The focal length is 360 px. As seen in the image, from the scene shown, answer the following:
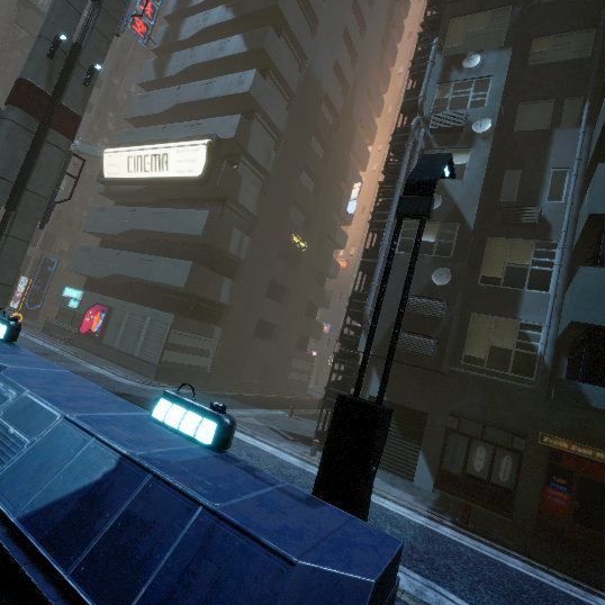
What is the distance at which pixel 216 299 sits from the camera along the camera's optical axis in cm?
2143

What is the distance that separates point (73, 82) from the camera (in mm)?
14197

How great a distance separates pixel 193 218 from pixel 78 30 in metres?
34.7

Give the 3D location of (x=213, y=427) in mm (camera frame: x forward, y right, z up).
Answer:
(4367, -1078, -1519)

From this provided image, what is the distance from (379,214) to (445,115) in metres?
4.45

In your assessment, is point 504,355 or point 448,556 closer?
point 448,556

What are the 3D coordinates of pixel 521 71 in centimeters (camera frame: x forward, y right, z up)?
(1457, 892, 941)

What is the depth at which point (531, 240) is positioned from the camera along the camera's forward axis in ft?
42.3

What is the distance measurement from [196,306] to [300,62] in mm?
18620

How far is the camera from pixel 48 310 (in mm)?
40232

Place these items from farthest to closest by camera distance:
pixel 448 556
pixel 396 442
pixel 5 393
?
pixel 396 442
pixel 448 556
pixel 5 393

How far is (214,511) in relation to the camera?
9.64ft

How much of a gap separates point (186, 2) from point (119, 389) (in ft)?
94.3

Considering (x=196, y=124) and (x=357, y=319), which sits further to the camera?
(x=196, y=124)

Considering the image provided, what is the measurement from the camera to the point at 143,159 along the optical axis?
23187mm

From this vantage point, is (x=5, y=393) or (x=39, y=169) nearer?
(x=5, y=393)

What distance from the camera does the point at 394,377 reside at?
13877 millimetres

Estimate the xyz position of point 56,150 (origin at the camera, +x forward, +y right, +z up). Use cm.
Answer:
(1409, -954, 592)

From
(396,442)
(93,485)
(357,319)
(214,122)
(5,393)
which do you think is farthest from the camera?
(214,122)

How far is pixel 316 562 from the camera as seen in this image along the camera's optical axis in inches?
101

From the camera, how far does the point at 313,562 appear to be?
2.56 metres

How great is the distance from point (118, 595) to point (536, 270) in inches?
561

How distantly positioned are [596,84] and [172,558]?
60.9ft
